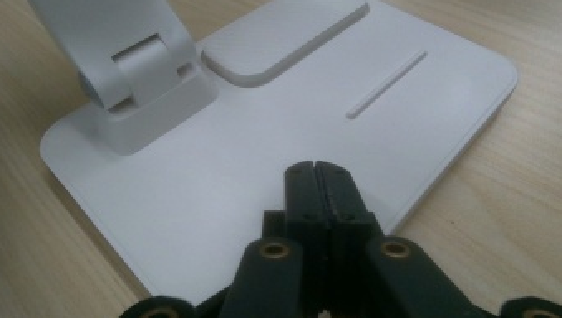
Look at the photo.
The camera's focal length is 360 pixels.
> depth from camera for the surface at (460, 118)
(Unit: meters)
In this image, the depth of the surface at (460, 118) is roughly 0.141 m.
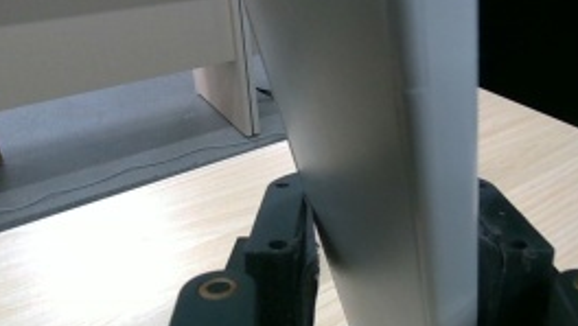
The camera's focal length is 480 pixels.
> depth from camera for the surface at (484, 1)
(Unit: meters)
In this image, the depth of the surface at (484, 1) is roughly 1.312 m.
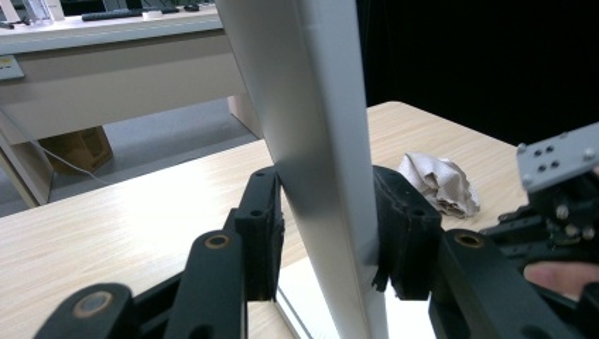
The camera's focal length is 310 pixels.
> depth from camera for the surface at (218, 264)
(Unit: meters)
In this image, the depth of the surface at (218, 264) is roughly 0.062 m.
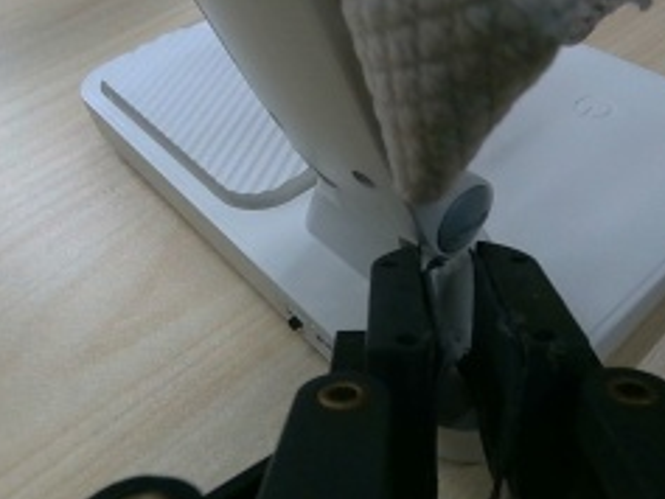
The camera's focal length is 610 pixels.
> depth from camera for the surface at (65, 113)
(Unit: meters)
In this image, the depth of the surface at (65, 113) is roughly 0.223 m.
